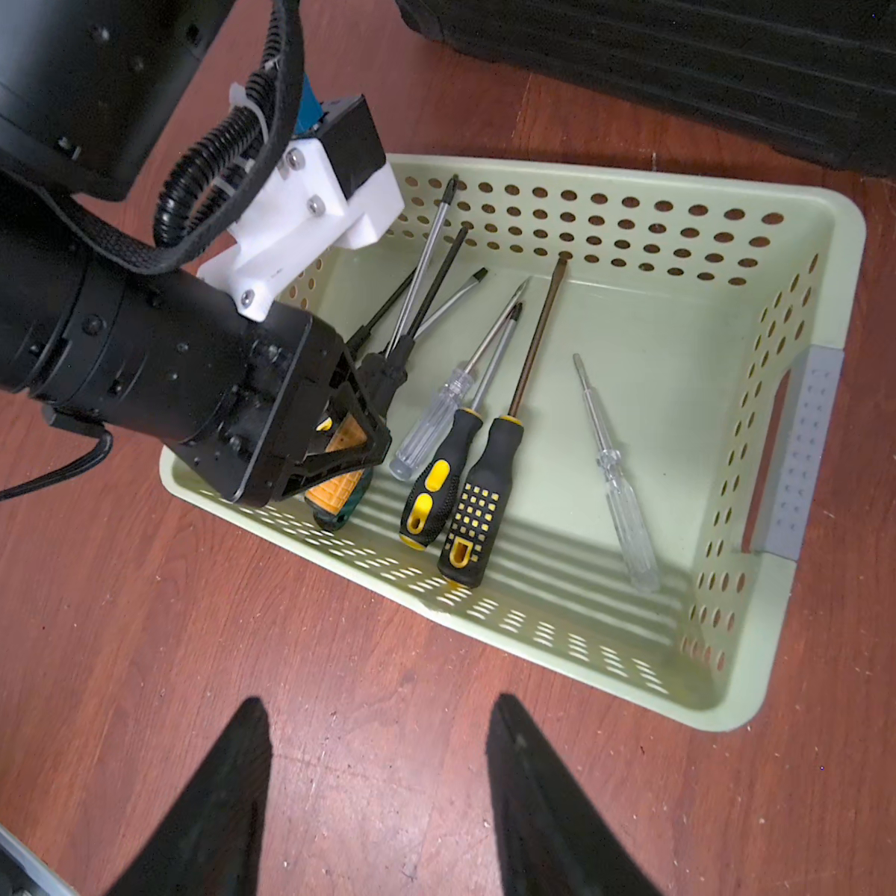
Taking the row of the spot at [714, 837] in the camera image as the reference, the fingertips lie above it.
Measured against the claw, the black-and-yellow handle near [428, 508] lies right.
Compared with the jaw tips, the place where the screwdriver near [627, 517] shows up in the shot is higher.
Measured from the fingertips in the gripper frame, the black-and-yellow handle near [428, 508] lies 0.022 m right, 0.075 m down and 0.183 m forward.
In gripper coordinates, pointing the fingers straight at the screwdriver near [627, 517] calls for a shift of 0.128 m right and 0.067 m down.
